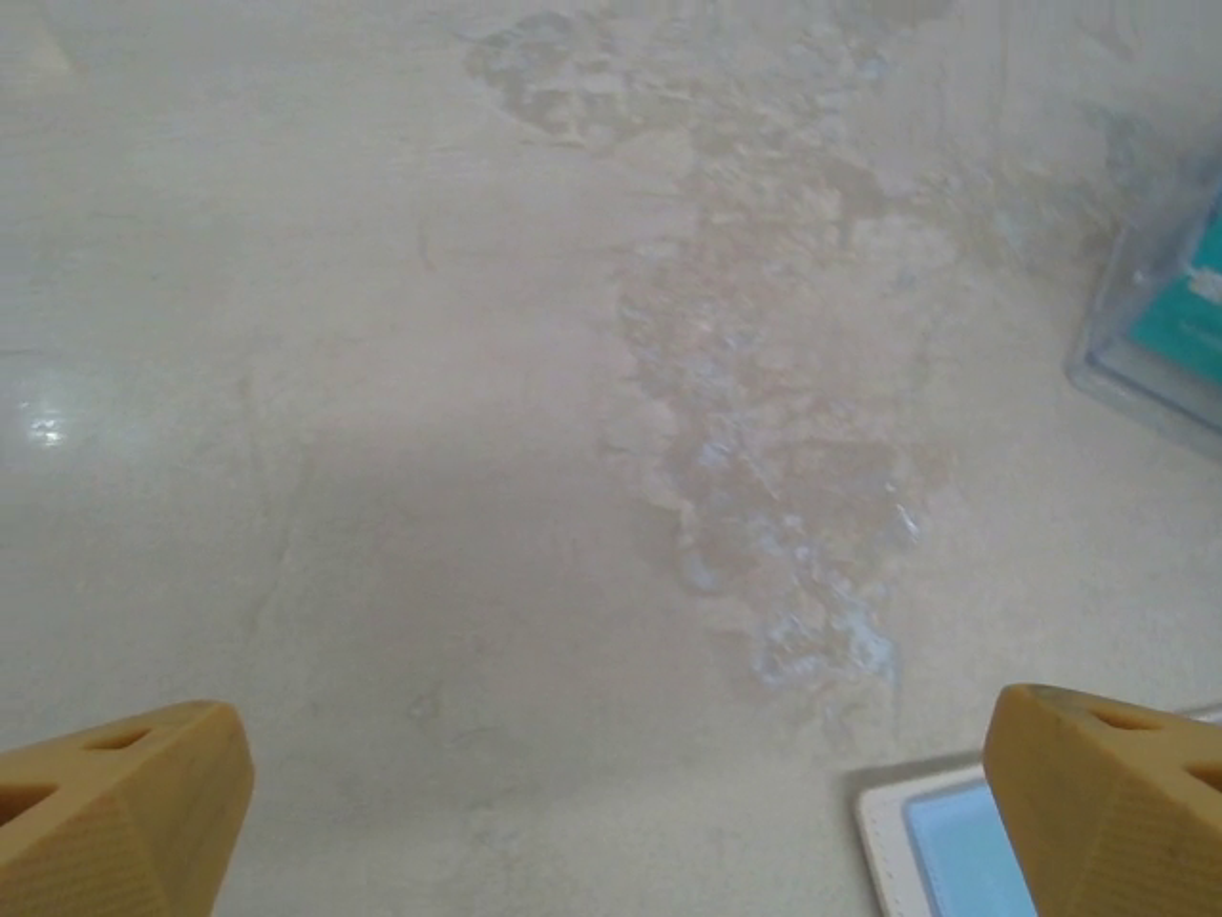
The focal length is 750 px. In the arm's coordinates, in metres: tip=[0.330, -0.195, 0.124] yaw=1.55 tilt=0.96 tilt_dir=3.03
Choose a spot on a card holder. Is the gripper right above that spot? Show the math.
Card holder: at (936, 843)
Spot straight below the gripper: (553, 789)
Error right in the image ≈ 0.099 m
Error up in the image ≈ -0.012 m
Image right, in the arm's axes = (cos(yaw), sin(yaw)) = (cos(1.55), sin(1.55)) = (0.021, 1.000)
Image up, in the arm's axes = (-sin(yaw), cos(yaw)) = (-1.000, 0.021)
Move = error right * image right + error up * image up = 0.099 * (0.021, 1.000) + (-0.012) * (-1.000, 0.021) = (0.014, 0.099) m
New position = tip + move = (0.330, -0.195) + (0.014, 0.099) = (0.344, -0.096) m
Distance to move = sqrt(0.014^2 + 0.099^2) = 0.100 m
Lined up (within 0.02 m)? 0.100 >= 0.02, so no
